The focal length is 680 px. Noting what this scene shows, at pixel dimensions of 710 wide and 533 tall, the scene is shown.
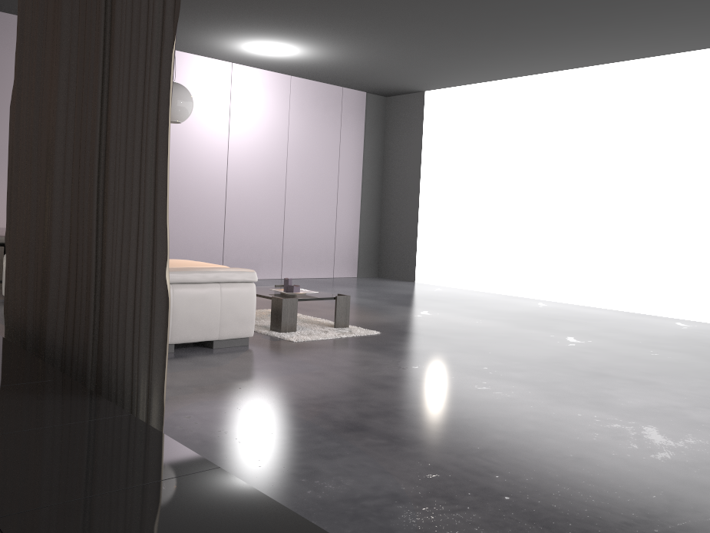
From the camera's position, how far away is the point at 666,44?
7.30 m

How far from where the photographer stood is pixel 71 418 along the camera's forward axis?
1967 mm

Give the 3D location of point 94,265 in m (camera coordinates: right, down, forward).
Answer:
(-1.03, 0.00, 2.68)

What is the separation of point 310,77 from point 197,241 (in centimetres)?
298

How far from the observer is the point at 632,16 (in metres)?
6.43

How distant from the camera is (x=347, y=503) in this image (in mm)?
2226

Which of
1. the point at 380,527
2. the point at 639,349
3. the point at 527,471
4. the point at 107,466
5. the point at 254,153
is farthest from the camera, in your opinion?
the point at 254,153

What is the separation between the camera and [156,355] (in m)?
2.24

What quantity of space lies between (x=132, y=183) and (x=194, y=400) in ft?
4.37

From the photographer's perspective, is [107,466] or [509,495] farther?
[509,495]

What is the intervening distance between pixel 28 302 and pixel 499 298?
260 inches

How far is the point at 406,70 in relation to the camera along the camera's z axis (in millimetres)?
9154

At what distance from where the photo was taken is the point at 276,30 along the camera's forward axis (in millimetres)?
7492

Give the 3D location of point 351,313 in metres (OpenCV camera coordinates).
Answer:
(-0.04, 0.46, 6.71)

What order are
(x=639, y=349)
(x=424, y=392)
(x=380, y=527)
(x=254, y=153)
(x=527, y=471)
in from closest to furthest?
(x=380, y=527) < (x=527, y=471) < (x=424, y=392) < (x=639, y=349) < (x=254, y=153)

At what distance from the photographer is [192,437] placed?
2.79 metres

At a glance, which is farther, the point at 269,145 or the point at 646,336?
the point at 269,145

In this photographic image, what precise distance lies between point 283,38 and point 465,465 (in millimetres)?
6350

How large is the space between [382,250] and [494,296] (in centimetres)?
262

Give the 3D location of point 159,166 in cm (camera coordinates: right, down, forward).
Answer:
(-64, -33, 220)

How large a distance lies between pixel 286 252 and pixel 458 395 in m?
6.64

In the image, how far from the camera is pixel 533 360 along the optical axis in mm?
4794
